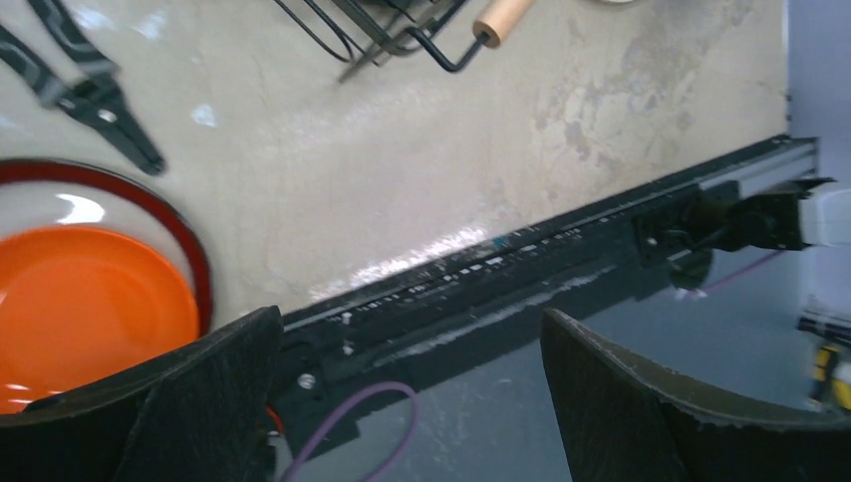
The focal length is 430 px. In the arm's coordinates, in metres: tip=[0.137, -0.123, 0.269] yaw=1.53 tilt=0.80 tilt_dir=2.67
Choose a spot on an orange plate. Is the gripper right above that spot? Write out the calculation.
Orange plate: pixel (98, 311)
Spot straight below the gripper: (305, 233)
Gap right in the image ≈ -0.154 m
Gap up in the image ≈ -0.052 m
Image right, in the arm's axes = (cos(yaw), sin(yaw)) = (cos(1.53), sin(1.53)) = (0.041, 0.999)
Image up, in the arm's axes = (-sin(yaw), cos(yaw)) = (-0.999, 0.041)
Move = gap right * image right + gap up * image up = -0.154 * (0.041, 0.999) + (-0.052) * (-0.999, 0.041) = (0.046, -0.156) m
New position = tip + move = (0.137, -0.123) + (0.046, -0.156) = (0.183, -0.279) m
Length of the move = sqrt(0.046^2 + (-0.156)^2) = 0.163 m
Lined up (within 0.02 m)? 0.163 >= 0.02, so no
